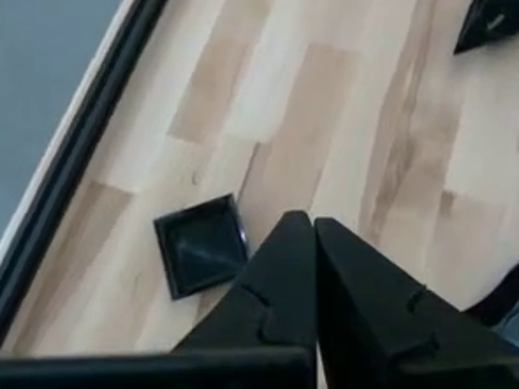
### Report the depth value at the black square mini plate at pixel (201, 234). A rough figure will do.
16 inches

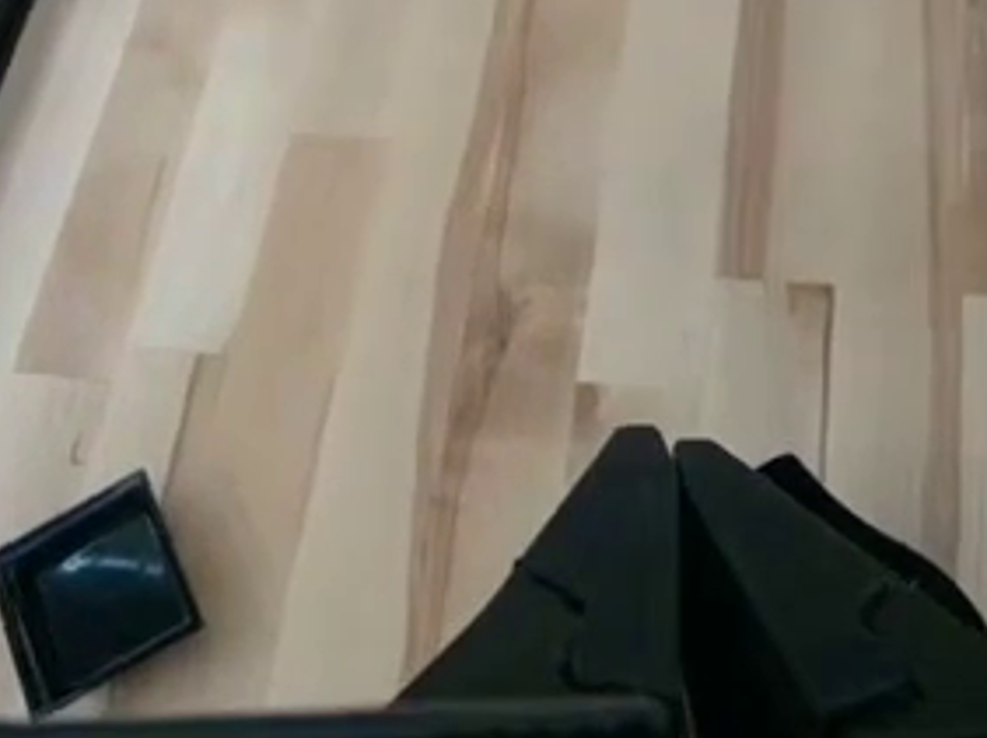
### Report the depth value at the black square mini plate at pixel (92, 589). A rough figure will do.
15 inches

